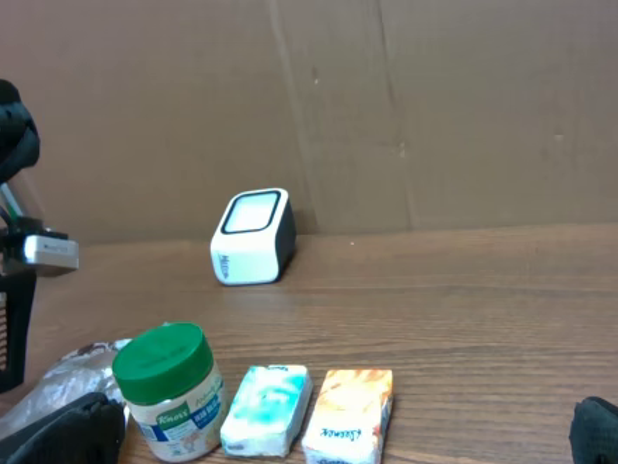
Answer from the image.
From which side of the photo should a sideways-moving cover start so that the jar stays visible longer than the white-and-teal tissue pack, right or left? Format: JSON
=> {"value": "right"}
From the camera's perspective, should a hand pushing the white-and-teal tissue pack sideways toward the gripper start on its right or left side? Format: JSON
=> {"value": "left"}
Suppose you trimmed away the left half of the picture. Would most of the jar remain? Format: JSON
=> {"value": "no"}
